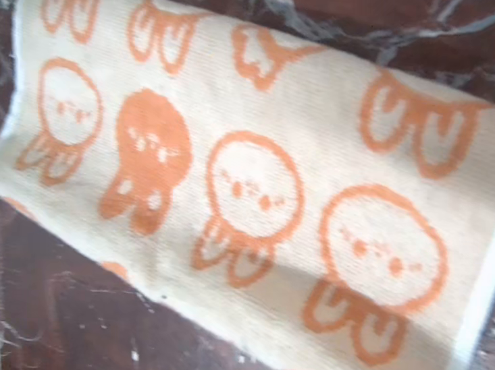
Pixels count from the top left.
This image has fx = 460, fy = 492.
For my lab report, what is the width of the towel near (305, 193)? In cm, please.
About 12.0 centimetres.
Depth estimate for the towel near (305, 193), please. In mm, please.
About 185 millimetres.
